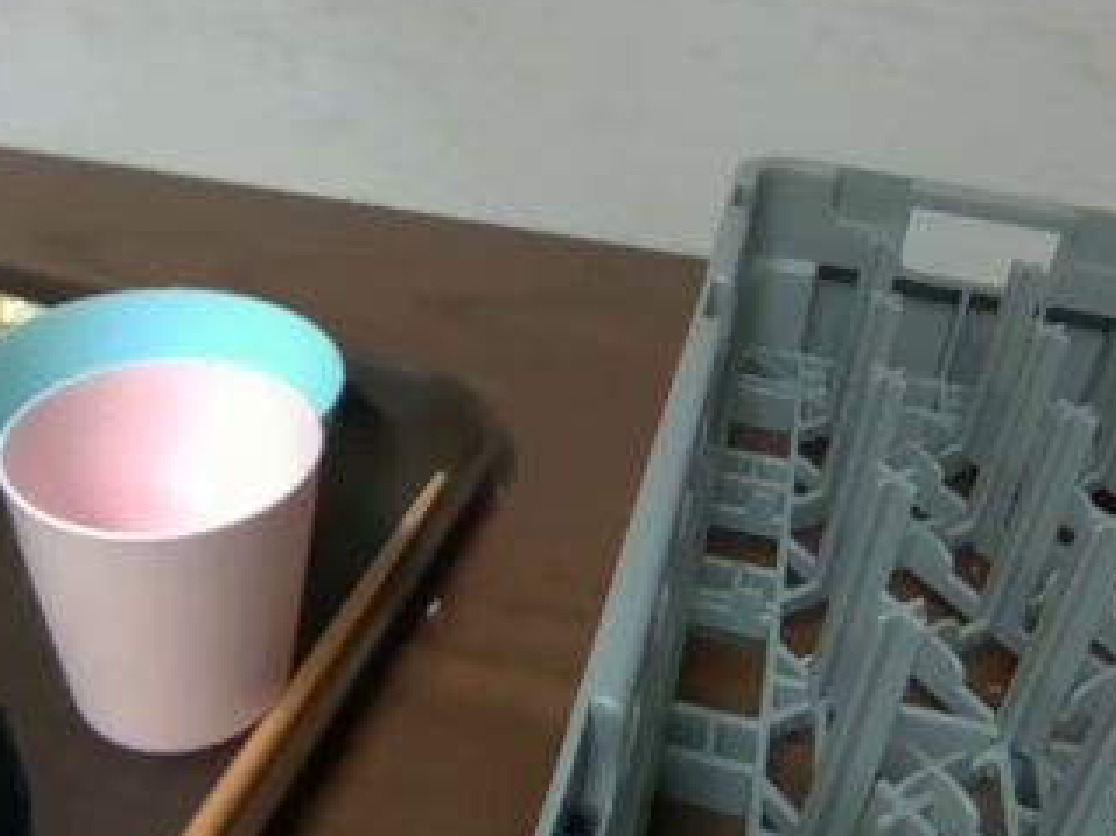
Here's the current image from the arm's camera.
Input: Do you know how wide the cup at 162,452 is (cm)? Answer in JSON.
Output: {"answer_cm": 6}
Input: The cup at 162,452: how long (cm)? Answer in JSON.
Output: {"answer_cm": 10}
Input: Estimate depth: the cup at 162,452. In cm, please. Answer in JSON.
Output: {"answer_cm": 30}
